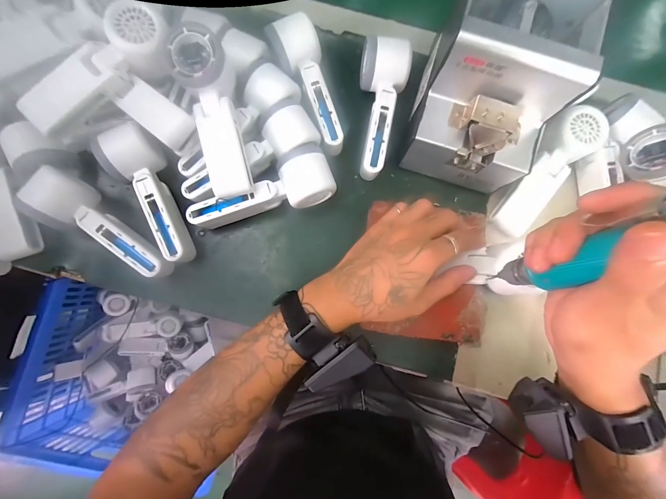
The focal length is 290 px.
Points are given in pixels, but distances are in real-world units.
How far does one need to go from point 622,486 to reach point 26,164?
613 millimetres

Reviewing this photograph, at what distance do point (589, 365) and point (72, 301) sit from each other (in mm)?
909

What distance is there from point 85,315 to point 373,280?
81.7 cm

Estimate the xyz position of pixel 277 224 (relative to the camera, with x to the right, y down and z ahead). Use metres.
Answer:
(-0.069, -0.031, 0.363)

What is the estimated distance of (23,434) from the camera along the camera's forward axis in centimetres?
60.4

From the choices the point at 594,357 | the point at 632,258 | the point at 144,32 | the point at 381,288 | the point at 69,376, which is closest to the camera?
the point at 632,258

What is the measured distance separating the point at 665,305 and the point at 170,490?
0.364 m

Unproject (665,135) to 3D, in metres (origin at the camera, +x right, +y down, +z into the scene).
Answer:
(0.347, -0.119, 0.306)

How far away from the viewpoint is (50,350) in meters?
0.628

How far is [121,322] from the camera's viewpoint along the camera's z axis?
701 mm

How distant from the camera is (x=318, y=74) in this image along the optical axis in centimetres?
34.3

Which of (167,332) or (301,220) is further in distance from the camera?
(167,332)

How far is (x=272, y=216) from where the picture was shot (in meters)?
0.366

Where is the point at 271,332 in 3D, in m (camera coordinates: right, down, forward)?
(-0.056, 0.076, 0.268)

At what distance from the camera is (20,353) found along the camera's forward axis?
1.939 feet

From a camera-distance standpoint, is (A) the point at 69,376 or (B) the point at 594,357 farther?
(A) the point at 69,376

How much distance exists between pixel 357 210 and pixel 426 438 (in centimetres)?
35.8

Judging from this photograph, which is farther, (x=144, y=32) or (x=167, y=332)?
(x=167, y=332)

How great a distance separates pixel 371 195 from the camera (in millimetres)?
376

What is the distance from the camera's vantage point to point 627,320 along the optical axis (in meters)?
0.163

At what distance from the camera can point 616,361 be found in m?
0.181

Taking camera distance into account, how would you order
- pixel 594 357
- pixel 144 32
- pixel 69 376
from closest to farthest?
pixel 594 357 < pixel 144 32 < pixel 69 376

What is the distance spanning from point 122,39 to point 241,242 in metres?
0.228
